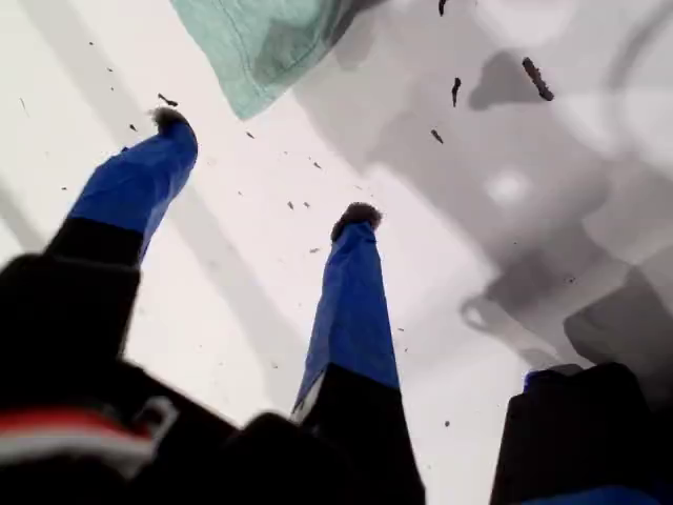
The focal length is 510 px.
- in the picture how much farther away the spot at (203, 51) is than the spot at (551, 97)
[meters]
= 0.049
- Checking: how far is the spot at (582, 295) from the spot at (144, 77)? [meters]
= 0.204
- How far off is the spot at (200, 109) from whoever took this picture? [meters]
= 0.228
- The spot at (582, 295) vs the spot at (140, 42), which is nearer the lens?
= spot at (582, 295)
- Which one is more distant from the lens: the spot at (624, 71) or the spot at (144, 77)?
= spot at (144, 77)
